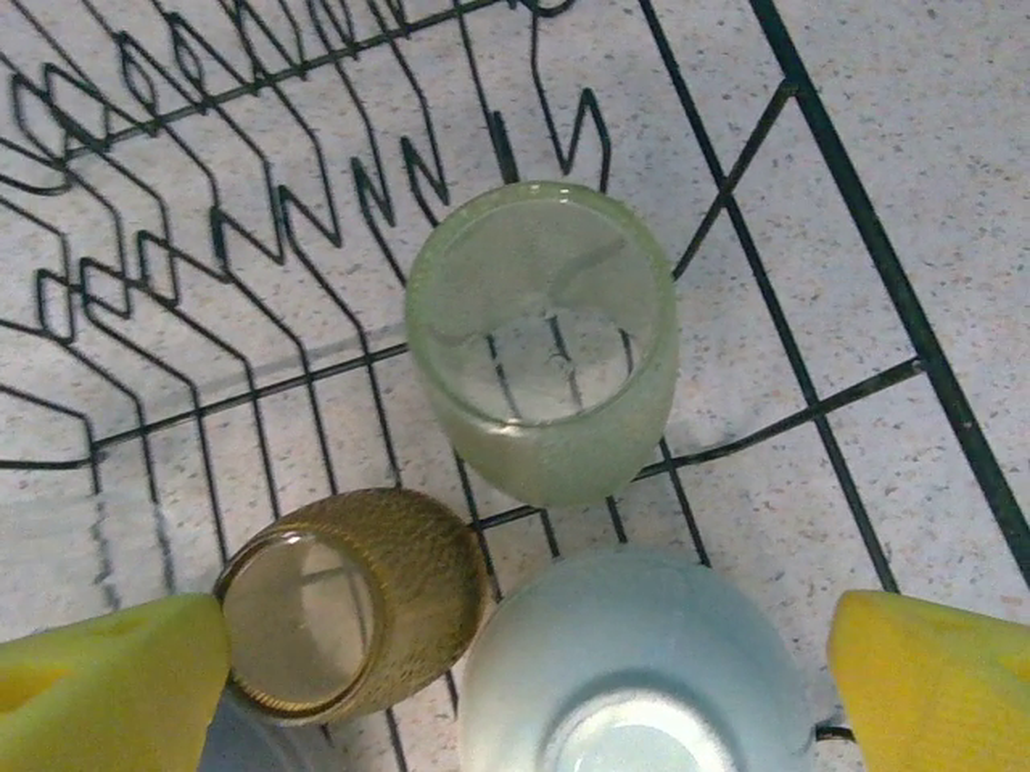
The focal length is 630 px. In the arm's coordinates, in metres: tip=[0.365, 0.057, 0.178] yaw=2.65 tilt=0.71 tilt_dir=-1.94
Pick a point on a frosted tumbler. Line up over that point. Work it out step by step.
Frosted tumbler: pixel (541, 336)
Going straight down, the gripper lands at: (562, 585)
Offset right in the image ≈ -0.010 m
Offset up in the image ≈ 0.100 m
Image right, in the arm's axes = (cos(yaw), sin(yaw)) = (cos(2.65), sin(2.65)) = (-0.882, 0.472)
Image up, in the arm's axes = (-sin(yaw), cos(yaw)) = (-0.472, -0.882)
Move = offset right × image right + offset up × image up = -0.010 × (-0.882, 0.472) + 0.100 × (-0.472, -0.882) = (-0.038, -0.093) m
New position = tip + move = (0.365, 0.057) + (-0.038, -0.093) = (0.327, -0.036) m
Distance to move = √((-0.038)² + (-0.093)²) = 0.100 m
Lined up already (within 0.02 m)? 0.100 ≥ 0.02, so no
